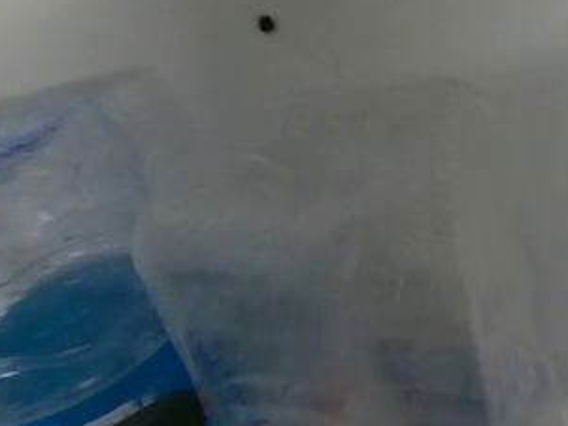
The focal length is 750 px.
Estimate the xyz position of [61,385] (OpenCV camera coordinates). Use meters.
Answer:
(-0.043, 0.034, 0.150)

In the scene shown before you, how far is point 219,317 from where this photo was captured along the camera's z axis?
0.151 m

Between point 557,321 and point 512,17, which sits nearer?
point 512,17

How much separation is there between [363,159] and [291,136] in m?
0.017

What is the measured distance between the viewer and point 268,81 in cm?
16.5

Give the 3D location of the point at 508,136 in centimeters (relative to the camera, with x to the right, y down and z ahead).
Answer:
(4.8, -1.7, 15.7)

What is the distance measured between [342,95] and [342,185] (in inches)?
0.75

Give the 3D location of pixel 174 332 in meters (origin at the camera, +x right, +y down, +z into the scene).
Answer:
(-0.022, 0.025, 0.155)

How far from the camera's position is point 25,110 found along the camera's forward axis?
18.4 centimetres

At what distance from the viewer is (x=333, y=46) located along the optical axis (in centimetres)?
15.7

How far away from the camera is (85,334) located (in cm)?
15.3

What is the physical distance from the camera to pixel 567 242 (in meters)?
0.166

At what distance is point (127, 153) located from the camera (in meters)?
0.176

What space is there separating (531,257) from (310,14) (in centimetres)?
7.4

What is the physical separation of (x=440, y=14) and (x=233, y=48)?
0.044 meters

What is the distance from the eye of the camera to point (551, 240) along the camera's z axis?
6.57 inches

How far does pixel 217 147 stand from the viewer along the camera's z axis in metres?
0.176

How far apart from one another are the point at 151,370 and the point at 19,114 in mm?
69

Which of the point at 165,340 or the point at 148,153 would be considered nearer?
the point at 165,340

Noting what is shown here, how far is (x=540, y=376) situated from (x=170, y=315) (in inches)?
3.68

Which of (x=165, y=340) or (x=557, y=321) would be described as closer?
(x=165, y=340)
